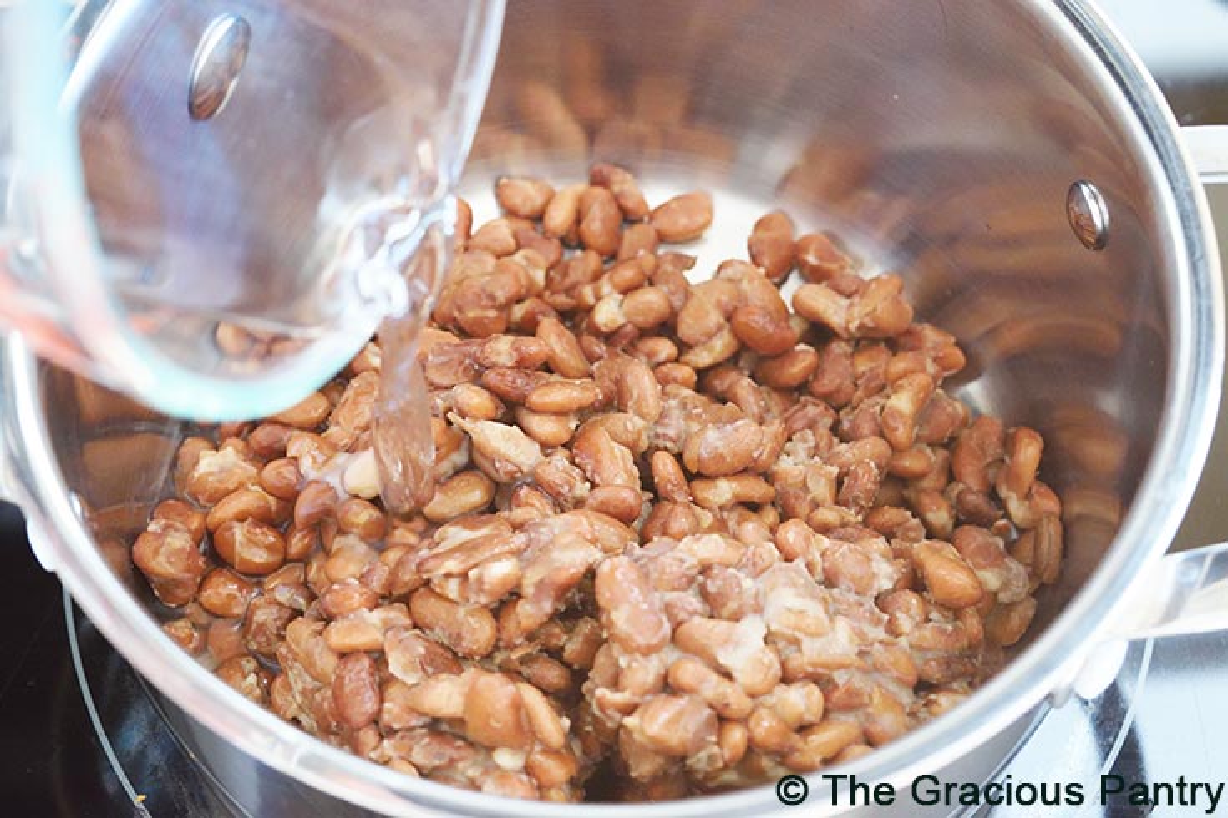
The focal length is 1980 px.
Compute the depth of the rivet on pot at (x=218, y=65) in camera coordinates.
13.2 in

How far is the brown bean skin at (x=356, y=690) from me, looking through this camera?
12.9 in

Please give distance of the rivet on pot at (x=218, y=65) from the pile of beans at (x=620, y=518).
4.2 in

Between the surface at (x=548, y=561) and the surface at (x=697, y=124), which is nearer the lens?
the surface at (x=548, y=561)

